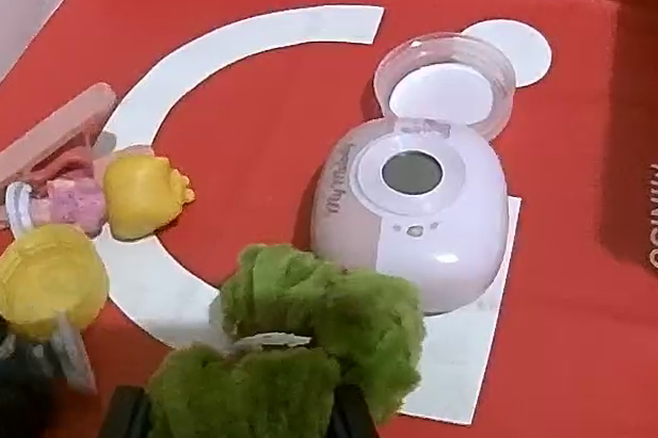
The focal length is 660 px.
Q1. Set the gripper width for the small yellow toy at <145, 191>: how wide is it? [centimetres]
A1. about 2.3 centimetres

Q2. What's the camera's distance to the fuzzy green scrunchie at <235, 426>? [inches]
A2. about 4.1 inches

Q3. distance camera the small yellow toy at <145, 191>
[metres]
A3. about 0.170 metres

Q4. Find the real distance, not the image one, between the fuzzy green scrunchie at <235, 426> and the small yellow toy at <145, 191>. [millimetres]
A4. about 82 millimetres

